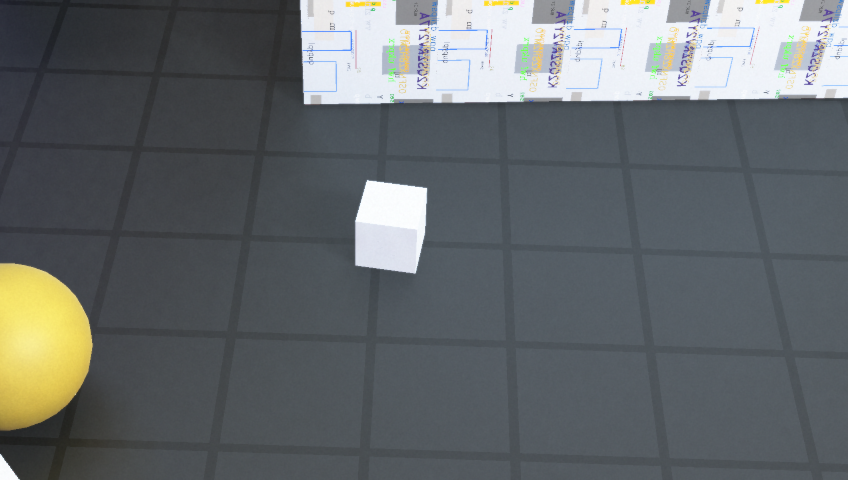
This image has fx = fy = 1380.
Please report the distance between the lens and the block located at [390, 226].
about 526 millimeters
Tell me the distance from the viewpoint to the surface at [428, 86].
about 611 millimeters
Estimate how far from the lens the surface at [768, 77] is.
about 619 millimeters
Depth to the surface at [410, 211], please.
about 532 millimeters
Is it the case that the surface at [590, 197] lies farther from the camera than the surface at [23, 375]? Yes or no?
yes
